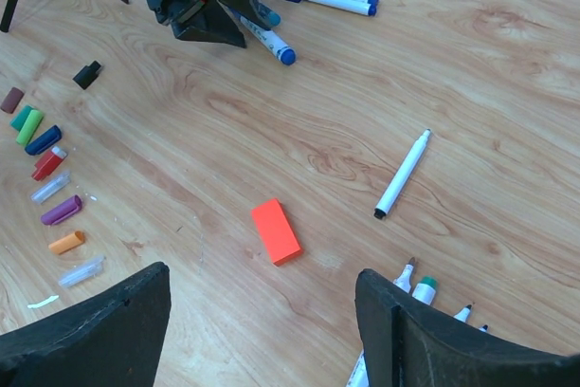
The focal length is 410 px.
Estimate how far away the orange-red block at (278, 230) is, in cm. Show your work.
True span ≈ 2.5 cm
Opposite edges: (261, 239), (290, 225)
Span in the image = √((290 - 261)² + (239 - 225)²) = 32 px
Distance = focal length × true span / span in the image = 410 × 2.5 / 32 = 32.0 cm
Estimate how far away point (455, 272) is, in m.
0.29
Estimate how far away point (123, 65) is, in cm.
45.1
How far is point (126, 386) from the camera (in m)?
0.10
